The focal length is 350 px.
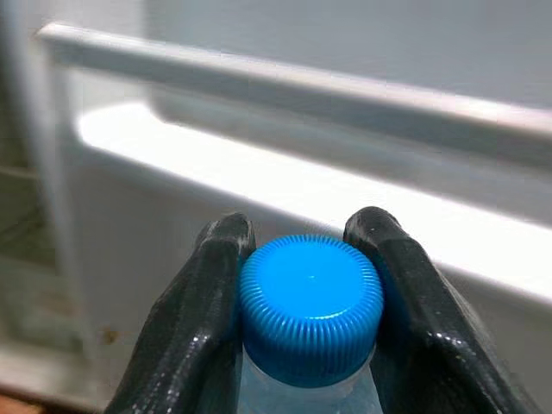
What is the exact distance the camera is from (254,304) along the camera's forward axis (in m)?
0.065

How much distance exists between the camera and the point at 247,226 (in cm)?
8.6

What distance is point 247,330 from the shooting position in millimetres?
66

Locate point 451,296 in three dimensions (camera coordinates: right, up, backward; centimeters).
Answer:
(3.2, -1.7, -6.2)

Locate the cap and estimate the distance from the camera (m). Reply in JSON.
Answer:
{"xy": [310, 307], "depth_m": 0.063}

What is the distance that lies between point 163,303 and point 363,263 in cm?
4.0

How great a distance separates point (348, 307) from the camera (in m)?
0.063

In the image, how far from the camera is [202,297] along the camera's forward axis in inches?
2.41

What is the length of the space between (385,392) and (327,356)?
0.68 inches

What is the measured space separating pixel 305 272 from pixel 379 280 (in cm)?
1.5

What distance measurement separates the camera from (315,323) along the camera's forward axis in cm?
6.1

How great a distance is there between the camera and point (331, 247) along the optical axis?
76 mm

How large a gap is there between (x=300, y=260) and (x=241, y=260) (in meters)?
0.012

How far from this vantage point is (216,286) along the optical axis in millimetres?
63

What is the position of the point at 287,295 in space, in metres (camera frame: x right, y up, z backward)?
(0.003, -0.017, -0.065)
